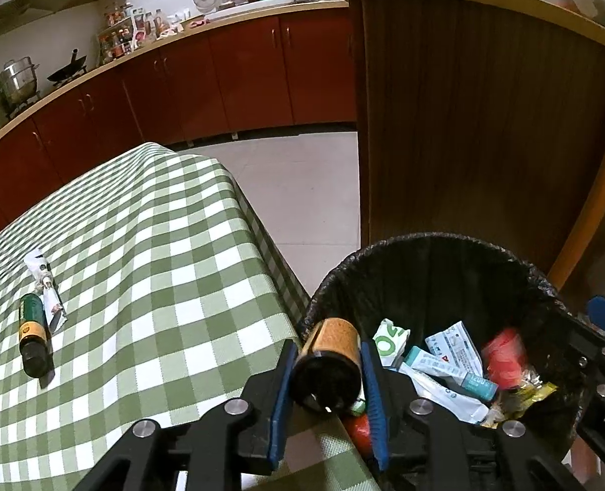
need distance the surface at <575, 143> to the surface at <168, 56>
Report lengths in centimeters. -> roughly 184.9 cm
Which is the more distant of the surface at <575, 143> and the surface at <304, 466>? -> the surface at <575, 143>
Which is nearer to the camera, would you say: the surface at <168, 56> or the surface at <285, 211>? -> the surface at <285, 211>
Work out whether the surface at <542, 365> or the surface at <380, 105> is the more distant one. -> the surface at <380, 105>
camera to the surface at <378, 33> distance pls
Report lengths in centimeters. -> roughly 39.8 cm
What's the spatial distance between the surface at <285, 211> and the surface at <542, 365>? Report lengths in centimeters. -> roughly 107.5 cm
